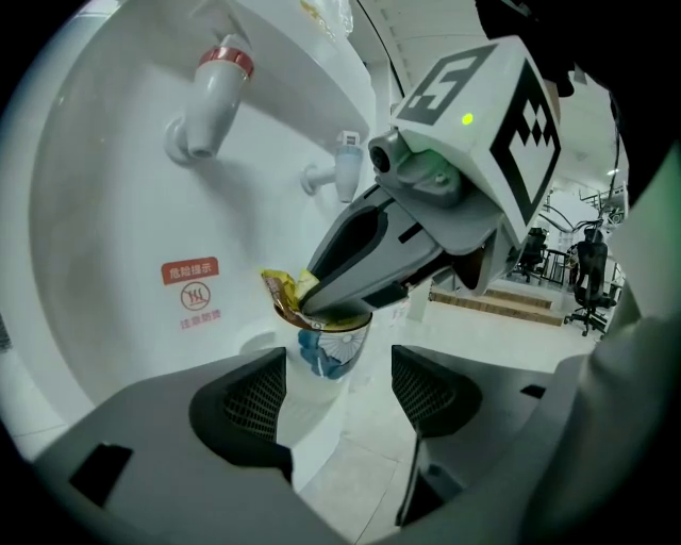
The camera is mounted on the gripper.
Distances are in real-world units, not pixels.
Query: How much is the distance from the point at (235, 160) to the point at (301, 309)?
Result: 126 mm
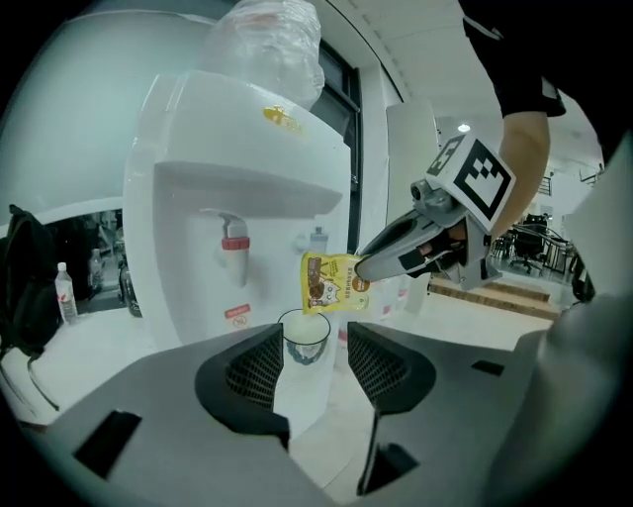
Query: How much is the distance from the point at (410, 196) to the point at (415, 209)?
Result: 1216 mm
